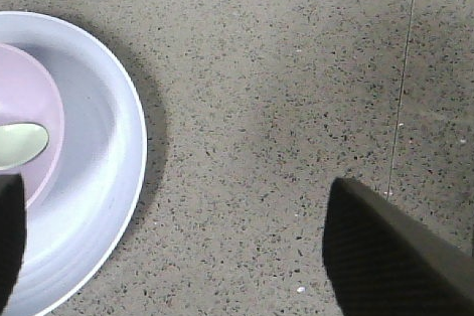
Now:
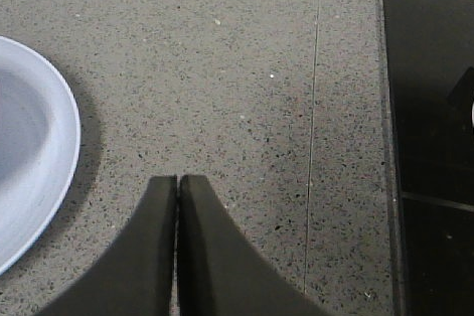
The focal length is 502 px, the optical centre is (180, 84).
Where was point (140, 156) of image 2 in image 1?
[207, 153]
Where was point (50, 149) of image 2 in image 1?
[117, 147]
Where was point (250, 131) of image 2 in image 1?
[326, 127]
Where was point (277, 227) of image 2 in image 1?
hidden
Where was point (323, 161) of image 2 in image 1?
[407, 164]
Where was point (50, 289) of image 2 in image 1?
[124, 292]
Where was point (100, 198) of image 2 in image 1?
[168, 199]
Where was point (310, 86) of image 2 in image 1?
[399, 72]
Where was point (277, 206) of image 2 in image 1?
hidden
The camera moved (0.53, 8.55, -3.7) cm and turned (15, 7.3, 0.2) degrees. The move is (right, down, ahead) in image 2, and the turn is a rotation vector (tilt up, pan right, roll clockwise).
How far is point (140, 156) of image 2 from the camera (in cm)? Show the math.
Same point in image 1: (207, 153)
Lens distortion: small
With the camera's turn undone = (207, 153) rotated by (-15, -7.3, -0.2) degrees = (143, 296)
Shift in y = 296 - 156 = 140 px
Pixels from centre = 296 - 84 = 212 px
Depth = (focal length × move down - pixels from centre × move ahead) / shift = (502 × 8.55 - 212 × (-3.7)) / 140 = (4292.1 - (-784.4)) / 140 = 5076.5 / 140 = 36.3 cm
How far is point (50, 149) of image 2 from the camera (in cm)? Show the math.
Same point in image 1: (117, 147)
Lens distortion: small
With the camera's turn undone = (117, 147) rotated by (-15, -7.3, -0.2) degrees = (44, 293)
Shift in y = 293 - 149 = 144 px
Pixels from centre = 293 - 84 = 209 px
Depth = (focal length × move down - pixels from centre × move ahead) / shift = (502 × 8.55 - 209 × (-3.7)) / 144 = (4292.1 - (-773.3)) / 144 = 5065.4 / 144 = 35.2 cm
